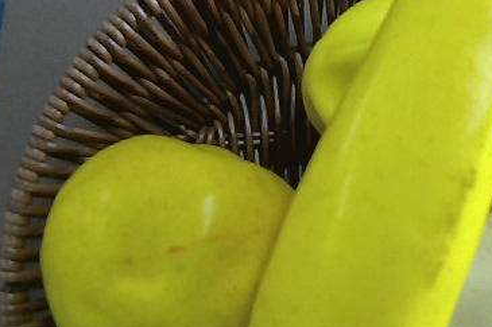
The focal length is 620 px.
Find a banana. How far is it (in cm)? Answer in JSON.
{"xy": [384, 222], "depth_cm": 12.6}
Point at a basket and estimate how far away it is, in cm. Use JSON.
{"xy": [198, 58], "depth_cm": 21.0}
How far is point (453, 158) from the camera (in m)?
0.127
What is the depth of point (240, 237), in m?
0.148
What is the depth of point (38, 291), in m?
0.181
